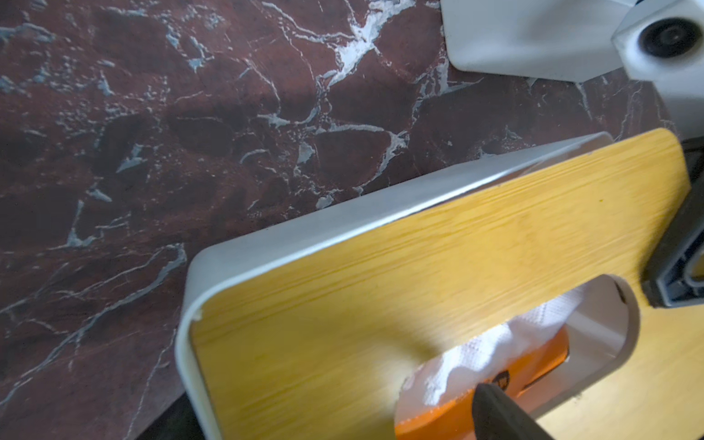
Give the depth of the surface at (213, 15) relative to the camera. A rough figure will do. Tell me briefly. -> It's about 17 centimetres away.
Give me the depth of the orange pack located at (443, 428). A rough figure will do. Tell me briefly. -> Its depth is about 12 centimetres.
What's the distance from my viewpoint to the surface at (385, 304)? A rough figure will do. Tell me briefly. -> Depth: 10 centimetres.
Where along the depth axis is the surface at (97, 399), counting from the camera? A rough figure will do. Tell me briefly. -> 14 centimetres or so.
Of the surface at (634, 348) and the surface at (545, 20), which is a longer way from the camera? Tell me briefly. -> The more distant is the surface at (545, 20).
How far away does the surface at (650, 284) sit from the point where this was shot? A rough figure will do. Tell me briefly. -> It's 13 centimetres away.
